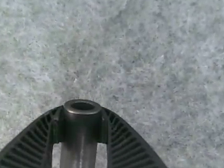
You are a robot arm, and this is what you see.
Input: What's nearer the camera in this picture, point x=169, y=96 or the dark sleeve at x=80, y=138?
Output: dark sleeve at x=80, y=138
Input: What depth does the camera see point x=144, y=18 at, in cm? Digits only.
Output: 13.8
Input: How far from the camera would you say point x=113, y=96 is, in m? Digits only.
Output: 0.142
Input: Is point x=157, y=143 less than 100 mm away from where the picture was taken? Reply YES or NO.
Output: NO
